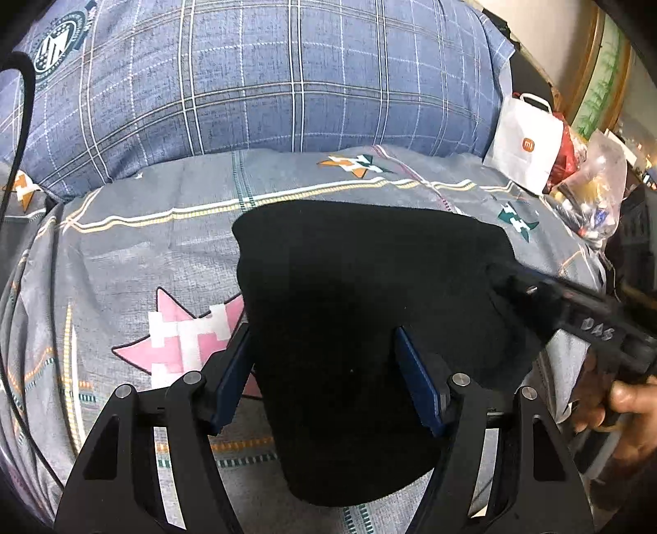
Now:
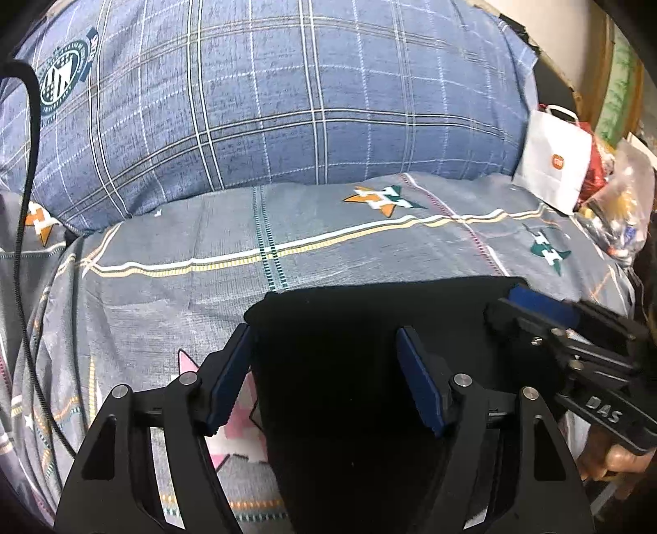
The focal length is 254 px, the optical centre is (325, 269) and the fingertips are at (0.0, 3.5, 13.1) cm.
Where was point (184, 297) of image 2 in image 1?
[164, 240]
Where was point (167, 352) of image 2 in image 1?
[145, 291]
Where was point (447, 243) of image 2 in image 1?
[416, 202]
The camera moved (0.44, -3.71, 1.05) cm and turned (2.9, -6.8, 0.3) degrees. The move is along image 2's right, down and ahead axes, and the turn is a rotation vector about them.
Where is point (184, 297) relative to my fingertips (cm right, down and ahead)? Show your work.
Same point in image 1: (164, 240)
Lens distortion: too large to triangulate
Depth: about 18.8 cm
Right of the camera: about -11.8 cm
Down from the camera: about 2.3 cm
Offset = (right, down, depth) - fingertips = (-11.8, 2.3, 18.8) - (0.0, 3.5, 13.1) = (-11.8, -1.2, 5.7) cm
Between the fingers? no
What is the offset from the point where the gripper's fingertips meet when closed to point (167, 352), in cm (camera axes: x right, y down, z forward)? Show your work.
Same point in image 1: (145, 291)
Lens distortion: too large to triangulate
Depth: about 15.4 cm
Right of the camera: about -11.7 cm
Down from the camera: about 6.1 cm
Offset = (right, down, depth) - fingertips = (-11.7, 6.1, 15.4) - (0.0, 3.5, 13.1) = (-11.7, 2.6, 2.3) cm
Between the fingers? no
